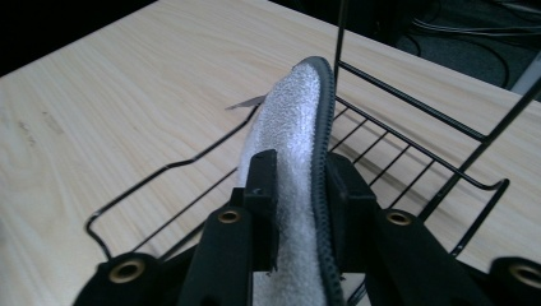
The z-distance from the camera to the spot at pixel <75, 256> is 201mm.
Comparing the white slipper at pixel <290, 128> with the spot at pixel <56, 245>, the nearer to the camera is the white slipper at pixel <290, 128>.
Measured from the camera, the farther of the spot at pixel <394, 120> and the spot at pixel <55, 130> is the spot at pixel <55, 130>.
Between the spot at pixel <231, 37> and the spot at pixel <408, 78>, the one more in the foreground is the spot at pixel <408, 78>.
